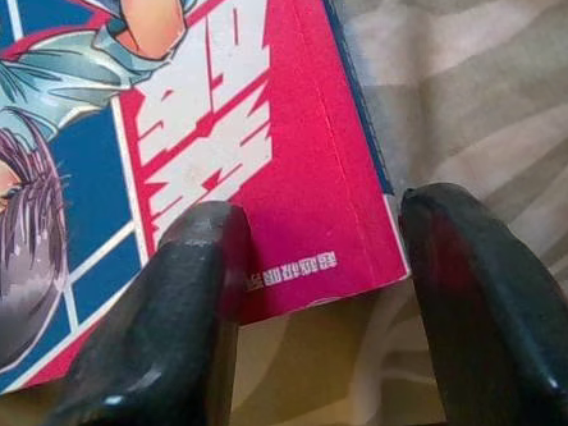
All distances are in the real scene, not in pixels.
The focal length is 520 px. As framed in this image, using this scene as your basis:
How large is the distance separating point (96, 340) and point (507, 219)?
3.16 inches

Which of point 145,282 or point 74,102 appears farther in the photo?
point 74,102

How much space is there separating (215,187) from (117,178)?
22 mm

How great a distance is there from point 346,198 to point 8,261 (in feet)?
0.259

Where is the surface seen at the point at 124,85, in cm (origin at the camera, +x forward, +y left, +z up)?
(11.6, 3.6, 2.9)

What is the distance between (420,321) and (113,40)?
0.305 feet

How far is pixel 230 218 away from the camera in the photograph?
101 millimetres

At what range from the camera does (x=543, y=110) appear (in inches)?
3.91

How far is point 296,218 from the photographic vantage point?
10.5 cm

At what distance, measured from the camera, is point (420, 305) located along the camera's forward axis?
0.104 m

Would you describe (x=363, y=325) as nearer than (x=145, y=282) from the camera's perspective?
No

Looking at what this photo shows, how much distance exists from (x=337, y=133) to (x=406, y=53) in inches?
0.90

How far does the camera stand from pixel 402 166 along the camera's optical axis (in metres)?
0.103

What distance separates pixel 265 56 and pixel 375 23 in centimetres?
2.4

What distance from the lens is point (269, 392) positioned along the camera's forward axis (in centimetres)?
11.9

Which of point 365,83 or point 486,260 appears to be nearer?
point 486,260

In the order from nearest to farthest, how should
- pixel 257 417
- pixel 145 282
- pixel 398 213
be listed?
pixel 145 282 < pixel 398 213 < pixel 257 417

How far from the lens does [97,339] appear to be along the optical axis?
0.064 meters

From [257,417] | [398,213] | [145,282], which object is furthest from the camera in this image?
[257,417]

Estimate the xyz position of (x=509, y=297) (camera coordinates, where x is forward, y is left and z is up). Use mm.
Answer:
(63, -28, -11)

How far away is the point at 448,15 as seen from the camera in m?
0.102

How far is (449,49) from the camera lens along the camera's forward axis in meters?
0.102

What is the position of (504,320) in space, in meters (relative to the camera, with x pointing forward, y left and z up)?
(0.061, -0.027, -0.013)
